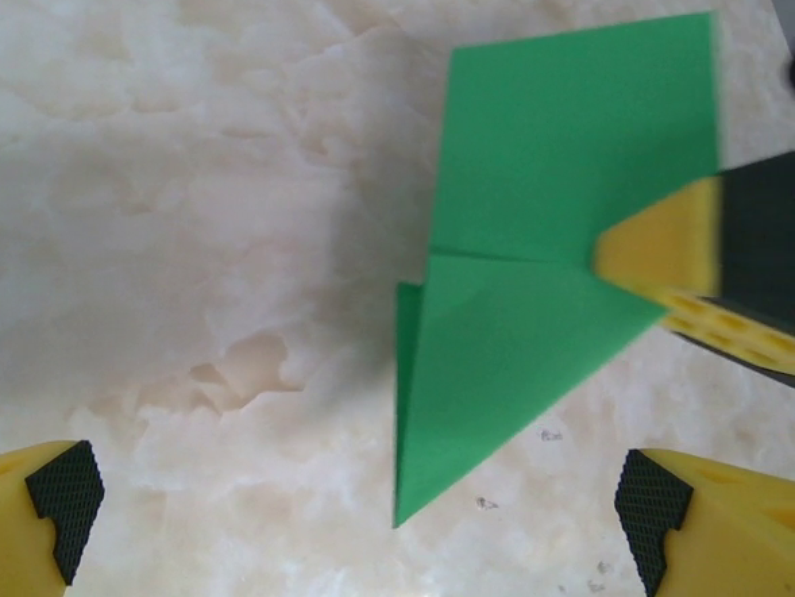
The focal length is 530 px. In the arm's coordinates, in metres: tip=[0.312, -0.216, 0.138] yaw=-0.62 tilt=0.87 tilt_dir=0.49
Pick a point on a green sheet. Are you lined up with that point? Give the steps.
Green sheet: at (574, 128)
Spot straight below the gripper: (203, 454)
Gap right in the image ~ 0.106 m
Gap up in the image ~ 0.117 m
Image right, in the arm's axes = (cos(yaw), sin(yaw)) = (cos(-0.62), sin(-0.62)) = (0.814, -0.581)
Image up, in the arm's axes = (-sin(yaw), cos(yaw)) = (0.581, 0.814)
Move = gap right * image right + gap up * image up = 0.106 * (0.814, -0.581) + 0.117 * (0.581, 0.814) = (0.154, 0.034) m
Goal = tip + move = (0.312, -0.216) + (0.154, 0.034) = (0.466, -0.182) m
Distance to move = sqrt(0.154**2 + 0.034**2) = 0.158 m
Lined up (within 0.02 m)? 0.158 >= 0.02, so no
